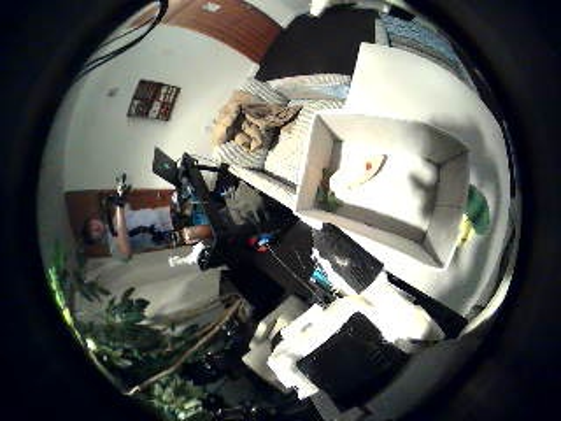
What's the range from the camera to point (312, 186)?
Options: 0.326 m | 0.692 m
0.326 m

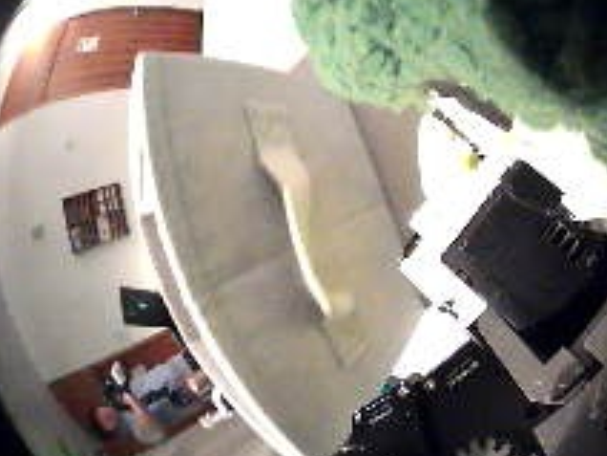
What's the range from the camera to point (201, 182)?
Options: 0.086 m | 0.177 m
0.086 m

